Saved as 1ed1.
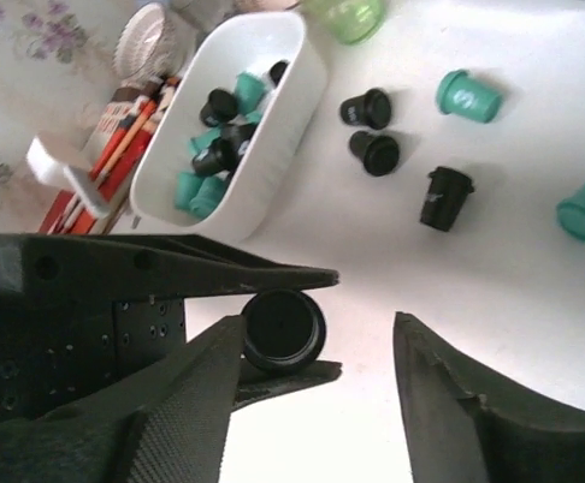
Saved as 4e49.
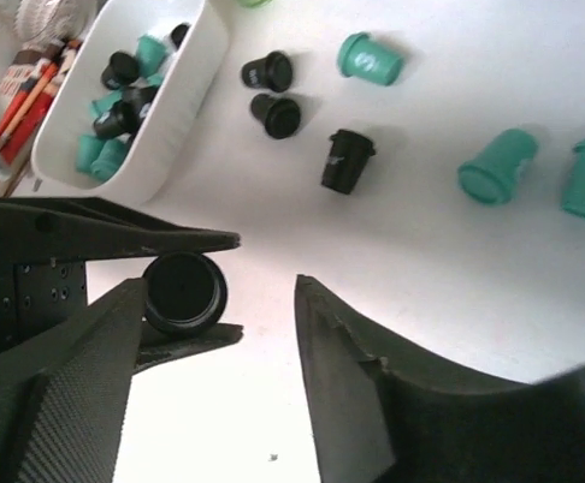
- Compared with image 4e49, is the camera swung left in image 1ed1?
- Yes
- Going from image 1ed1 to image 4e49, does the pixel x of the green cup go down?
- Yes
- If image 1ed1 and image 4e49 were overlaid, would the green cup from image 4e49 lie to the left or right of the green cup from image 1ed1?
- Left
